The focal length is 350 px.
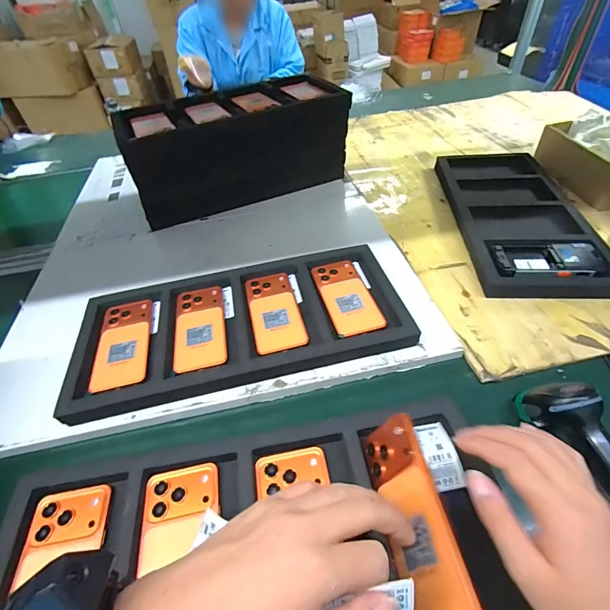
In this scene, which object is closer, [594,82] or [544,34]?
[594,82]

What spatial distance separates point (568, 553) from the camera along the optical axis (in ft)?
0.733

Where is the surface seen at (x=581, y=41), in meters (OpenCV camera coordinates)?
(0.879, -0.836, 1.105)

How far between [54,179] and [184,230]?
0.694 metres

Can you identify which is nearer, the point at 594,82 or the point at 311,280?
the point at 311,280

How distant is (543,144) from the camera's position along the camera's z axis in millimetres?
839

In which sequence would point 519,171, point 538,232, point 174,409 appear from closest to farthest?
point 174,409
point 538,232
point 519,171

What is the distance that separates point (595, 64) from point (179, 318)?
1682 millimetres

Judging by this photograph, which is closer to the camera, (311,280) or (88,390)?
(88,390)

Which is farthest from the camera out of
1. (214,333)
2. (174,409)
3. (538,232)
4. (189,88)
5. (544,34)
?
(544,34)

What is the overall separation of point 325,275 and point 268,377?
8.19 inches

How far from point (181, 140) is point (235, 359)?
0.474 metres

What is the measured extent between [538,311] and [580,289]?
0.236 feet

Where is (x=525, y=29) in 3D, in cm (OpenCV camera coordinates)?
(97.7, -122.2, 154.5)

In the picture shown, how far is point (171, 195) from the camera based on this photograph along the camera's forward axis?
0.744 m

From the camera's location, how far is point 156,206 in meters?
0.739

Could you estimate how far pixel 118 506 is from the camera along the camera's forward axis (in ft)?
1.170

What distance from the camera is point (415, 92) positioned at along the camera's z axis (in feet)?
4.501

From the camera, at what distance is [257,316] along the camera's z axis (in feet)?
1.754

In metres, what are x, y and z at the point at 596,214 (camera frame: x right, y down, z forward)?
(0.598, -0.186, 0.715)

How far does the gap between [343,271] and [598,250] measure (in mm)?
432

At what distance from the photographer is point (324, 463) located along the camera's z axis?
1.221 feet

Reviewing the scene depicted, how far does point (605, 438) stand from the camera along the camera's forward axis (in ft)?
1.198
